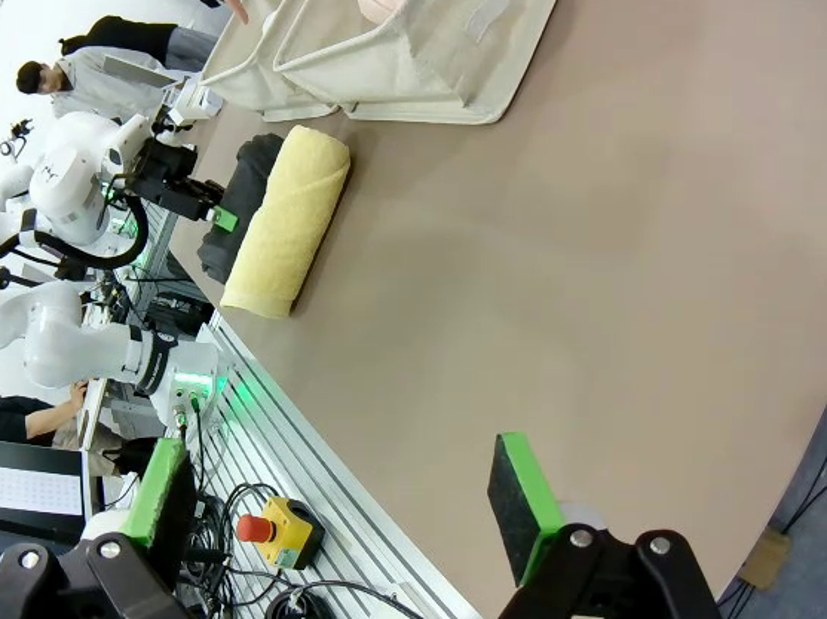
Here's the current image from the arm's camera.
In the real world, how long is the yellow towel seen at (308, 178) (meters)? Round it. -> 0.21m
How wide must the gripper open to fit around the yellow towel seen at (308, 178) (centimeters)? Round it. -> 7cm
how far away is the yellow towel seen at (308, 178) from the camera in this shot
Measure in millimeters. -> 557mm
